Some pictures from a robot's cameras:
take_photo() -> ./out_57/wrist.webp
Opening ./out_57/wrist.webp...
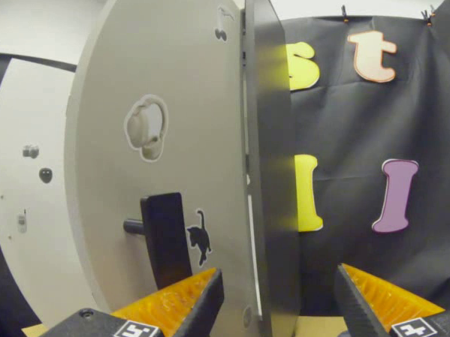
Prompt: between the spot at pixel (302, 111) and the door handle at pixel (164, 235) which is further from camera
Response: spot at pixel (302, 111)

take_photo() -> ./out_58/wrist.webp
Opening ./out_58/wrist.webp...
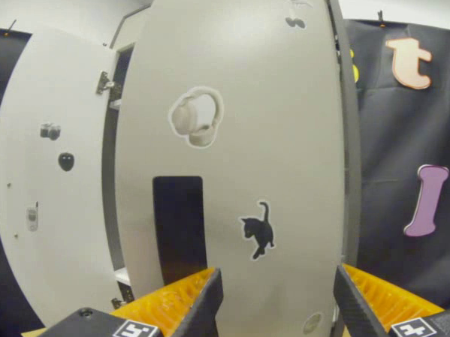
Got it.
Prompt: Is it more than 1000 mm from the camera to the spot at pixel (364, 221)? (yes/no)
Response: No.

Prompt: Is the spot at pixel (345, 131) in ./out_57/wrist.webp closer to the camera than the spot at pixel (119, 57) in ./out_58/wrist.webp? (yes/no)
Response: No.

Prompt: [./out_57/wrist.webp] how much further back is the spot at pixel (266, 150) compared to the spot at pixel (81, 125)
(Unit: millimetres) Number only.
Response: 238

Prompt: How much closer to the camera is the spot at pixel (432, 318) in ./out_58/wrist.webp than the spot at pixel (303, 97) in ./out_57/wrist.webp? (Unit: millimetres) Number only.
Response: 762

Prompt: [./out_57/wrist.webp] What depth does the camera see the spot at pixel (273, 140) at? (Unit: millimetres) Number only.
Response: 399

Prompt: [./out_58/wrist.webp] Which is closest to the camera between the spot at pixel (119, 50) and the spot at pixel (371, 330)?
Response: spot at pixel (371, 330)

